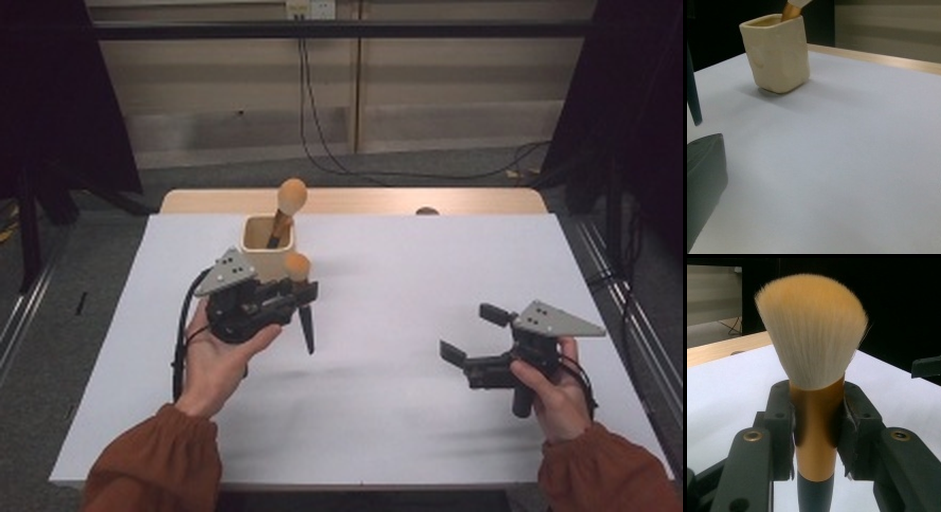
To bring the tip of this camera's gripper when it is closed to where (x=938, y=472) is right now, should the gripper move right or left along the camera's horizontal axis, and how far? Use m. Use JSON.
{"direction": "right", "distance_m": 0.031}

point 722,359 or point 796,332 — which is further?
point 722,359

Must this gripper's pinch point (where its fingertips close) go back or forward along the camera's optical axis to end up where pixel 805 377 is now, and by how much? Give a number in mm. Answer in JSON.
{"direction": "back", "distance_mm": 35}

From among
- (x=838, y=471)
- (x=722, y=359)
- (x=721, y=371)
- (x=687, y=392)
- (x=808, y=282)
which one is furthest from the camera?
(x=722, y=359)

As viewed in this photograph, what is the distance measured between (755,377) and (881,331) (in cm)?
78.2

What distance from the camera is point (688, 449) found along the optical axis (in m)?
0.247

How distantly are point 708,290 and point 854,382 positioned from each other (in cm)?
145.7

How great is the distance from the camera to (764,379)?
1.311ft

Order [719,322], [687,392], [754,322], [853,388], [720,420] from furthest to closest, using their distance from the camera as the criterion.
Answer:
[719,322] → [754,322] → [687,392] → [720,420] → [853,388]

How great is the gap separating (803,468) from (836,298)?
6.8cm

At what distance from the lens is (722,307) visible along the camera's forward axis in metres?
1.659

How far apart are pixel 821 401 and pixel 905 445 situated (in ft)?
0.100

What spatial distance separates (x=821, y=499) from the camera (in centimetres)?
10.6

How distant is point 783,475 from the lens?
0.264 ft

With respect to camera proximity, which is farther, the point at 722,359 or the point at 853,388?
the point at 722,359

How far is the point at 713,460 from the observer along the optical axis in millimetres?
243

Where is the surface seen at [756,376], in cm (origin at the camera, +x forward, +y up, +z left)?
(40.2, 1.6, 10.3)

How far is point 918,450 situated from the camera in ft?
0.218

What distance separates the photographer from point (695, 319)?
152.8cm

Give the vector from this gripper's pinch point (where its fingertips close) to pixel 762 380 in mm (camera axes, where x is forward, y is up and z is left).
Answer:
(282, 16, 89)

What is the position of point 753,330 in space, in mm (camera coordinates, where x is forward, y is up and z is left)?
(1455, 353, 395)

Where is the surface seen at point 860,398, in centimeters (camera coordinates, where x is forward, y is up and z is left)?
(9.0, -0.5, -1.8)

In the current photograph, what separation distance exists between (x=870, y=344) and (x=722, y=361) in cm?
80.6

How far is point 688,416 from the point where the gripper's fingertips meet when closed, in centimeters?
24.0

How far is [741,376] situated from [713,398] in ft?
0.252

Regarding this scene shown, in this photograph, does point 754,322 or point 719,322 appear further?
point 719,322

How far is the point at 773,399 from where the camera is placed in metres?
0.088
